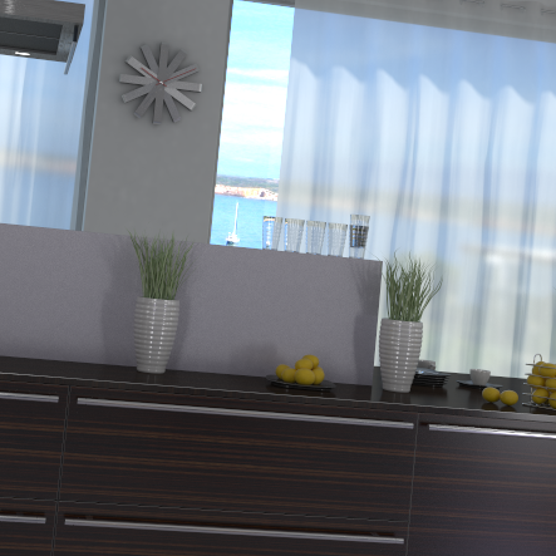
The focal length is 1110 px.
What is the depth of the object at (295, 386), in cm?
372.0
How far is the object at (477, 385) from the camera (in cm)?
430.5
